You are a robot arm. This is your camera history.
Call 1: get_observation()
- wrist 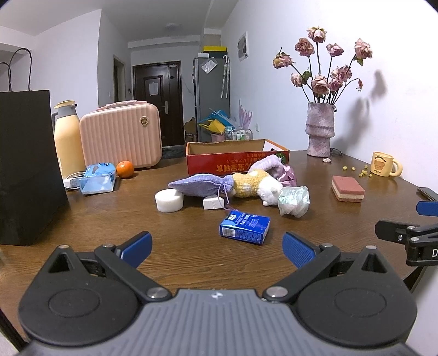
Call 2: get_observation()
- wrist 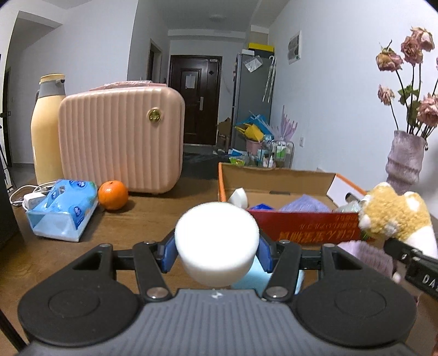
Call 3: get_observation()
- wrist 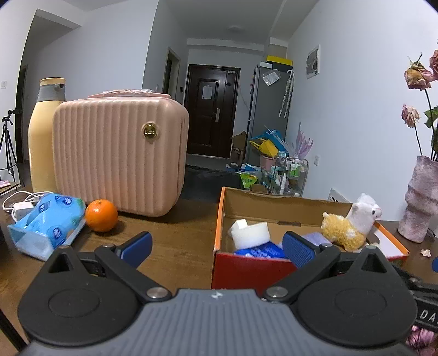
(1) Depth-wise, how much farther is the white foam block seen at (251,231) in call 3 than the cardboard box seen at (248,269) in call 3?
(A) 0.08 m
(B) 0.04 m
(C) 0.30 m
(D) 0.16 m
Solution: A
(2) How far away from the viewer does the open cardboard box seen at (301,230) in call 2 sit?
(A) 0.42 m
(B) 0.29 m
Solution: B
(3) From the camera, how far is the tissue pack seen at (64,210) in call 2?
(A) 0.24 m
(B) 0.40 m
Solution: A
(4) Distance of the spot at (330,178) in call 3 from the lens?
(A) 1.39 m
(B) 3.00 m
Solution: A
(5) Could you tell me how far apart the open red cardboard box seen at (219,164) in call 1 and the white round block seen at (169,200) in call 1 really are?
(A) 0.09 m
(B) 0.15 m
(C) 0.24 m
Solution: C
